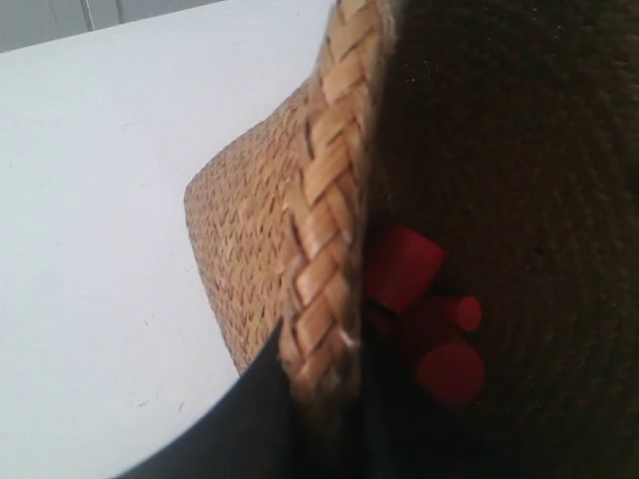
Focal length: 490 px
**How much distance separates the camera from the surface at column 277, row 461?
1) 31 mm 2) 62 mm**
2)

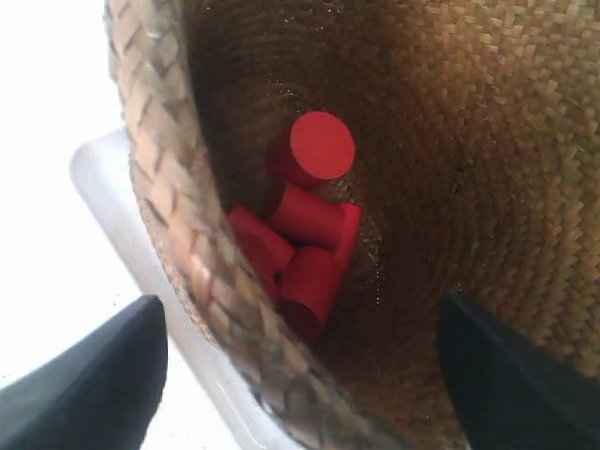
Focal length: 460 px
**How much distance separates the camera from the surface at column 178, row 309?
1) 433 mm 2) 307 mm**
2)

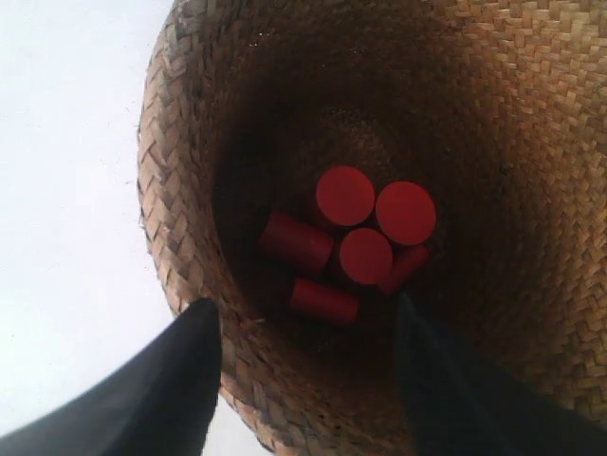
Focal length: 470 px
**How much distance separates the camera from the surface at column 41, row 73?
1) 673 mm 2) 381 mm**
2)

